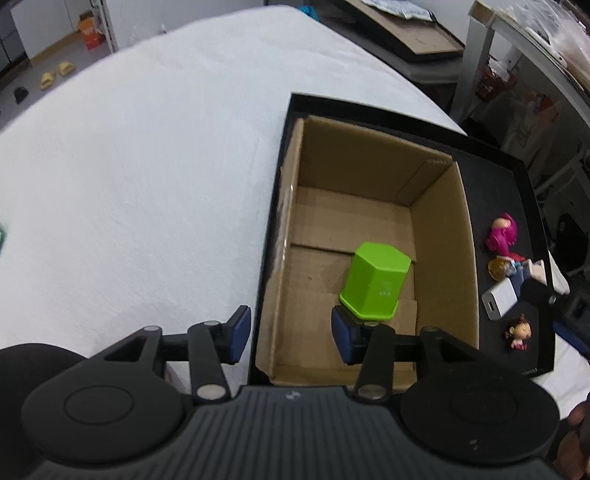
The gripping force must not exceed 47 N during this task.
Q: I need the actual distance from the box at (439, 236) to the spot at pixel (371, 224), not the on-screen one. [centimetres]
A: 7.3
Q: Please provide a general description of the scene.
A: A black gripper is positioned above a surface covered with white cloth. An open cardboard box holding a bright green, faceted object rests on a black tray, with small figurines and other items beside it. Shelving and assorted clutter are visible in the background.
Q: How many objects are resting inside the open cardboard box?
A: One object
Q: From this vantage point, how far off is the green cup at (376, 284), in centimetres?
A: 20.0
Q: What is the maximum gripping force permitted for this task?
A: 47 N
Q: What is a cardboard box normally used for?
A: It is normally used for storing or transporting items.
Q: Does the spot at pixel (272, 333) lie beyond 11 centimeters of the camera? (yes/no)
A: Yes
